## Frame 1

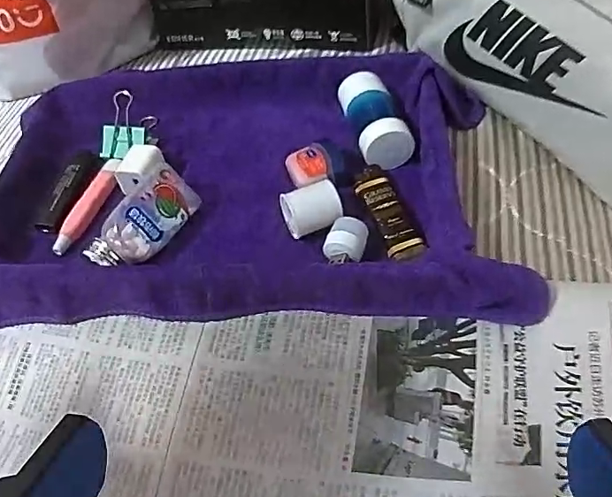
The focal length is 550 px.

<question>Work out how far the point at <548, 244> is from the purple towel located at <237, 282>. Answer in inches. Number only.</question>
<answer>7.8</answer>
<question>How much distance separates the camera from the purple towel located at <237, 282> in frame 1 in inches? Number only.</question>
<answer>11.7</answer>
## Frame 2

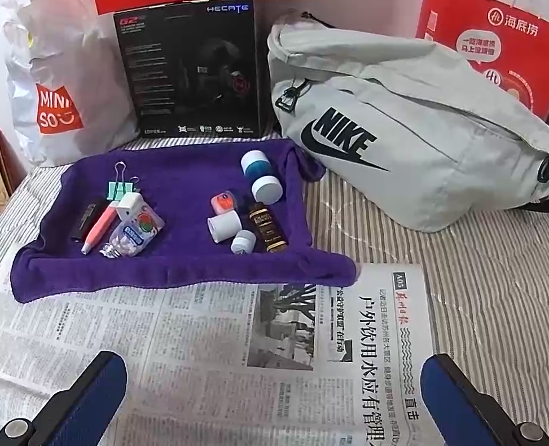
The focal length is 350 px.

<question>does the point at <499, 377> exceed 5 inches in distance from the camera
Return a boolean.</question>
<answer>true</answer>
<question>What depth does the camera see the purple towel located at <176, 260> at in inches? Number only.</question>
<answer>13.3</answer>
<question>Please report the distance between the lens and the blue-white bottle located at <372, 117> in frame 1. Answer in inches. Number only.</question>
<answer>14.5</answer>
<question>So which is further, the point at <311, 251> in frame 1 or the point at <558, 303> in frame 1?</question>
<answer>point at <311, 251> in frame 1</answer>
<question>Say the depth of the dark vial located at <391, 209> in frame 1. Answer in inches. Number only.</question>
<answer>13.3</answer>
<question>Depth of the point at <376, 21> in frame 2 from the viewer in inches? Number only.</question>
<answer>18.5</answer>
